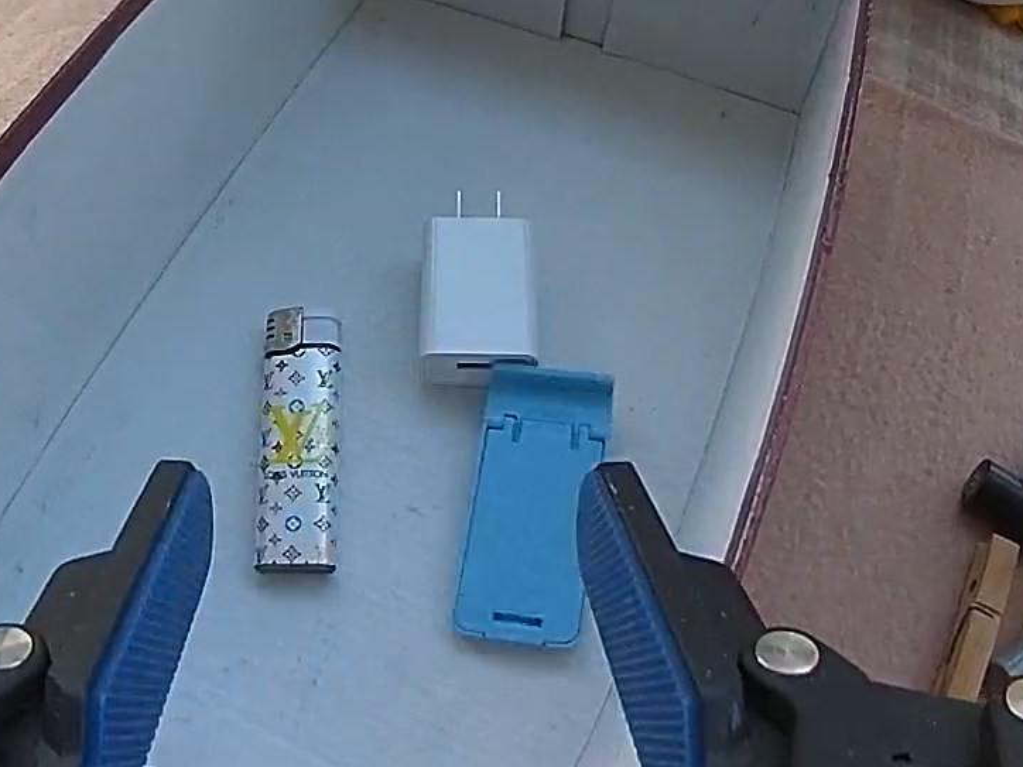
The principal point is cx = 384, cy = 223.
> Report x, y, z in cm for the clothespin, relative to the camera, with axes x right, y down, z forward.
17.2, 10.5, 19.7
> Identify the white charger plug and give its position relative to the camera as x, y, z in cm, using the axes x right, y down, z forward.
2.5, 1.2, 25.3
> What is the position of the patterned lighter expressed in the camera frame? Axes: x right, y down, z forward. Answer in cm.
-2.6, 5.2, 24.6
